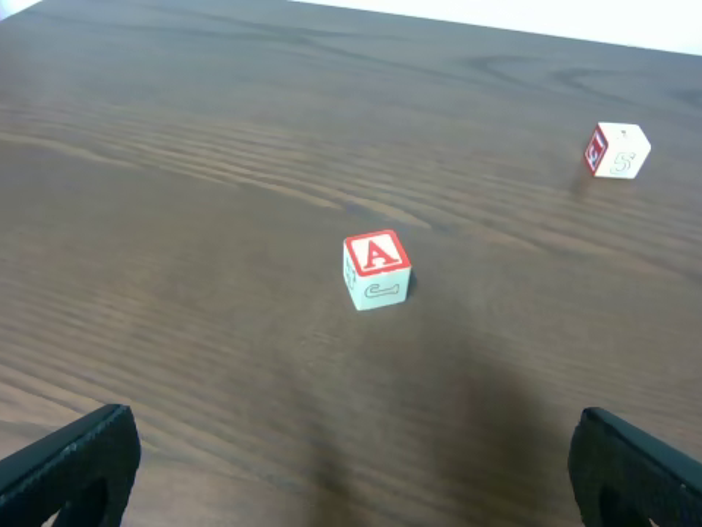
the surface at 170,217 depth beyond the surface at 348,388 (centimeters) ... 7.9
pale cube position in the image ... 617,150
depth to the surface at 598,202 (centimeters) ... 33.6
